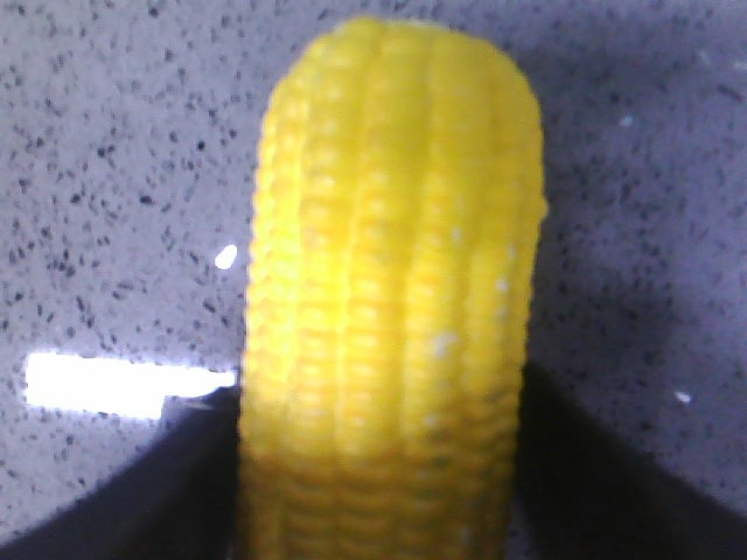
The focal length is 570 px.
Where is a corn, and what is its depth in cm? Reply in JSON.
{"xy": [400, 203], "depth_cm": 8.0}
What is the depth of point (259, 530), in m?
0.088
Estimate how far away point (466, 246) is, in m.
0.082
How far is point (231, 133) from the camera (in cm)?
12.9
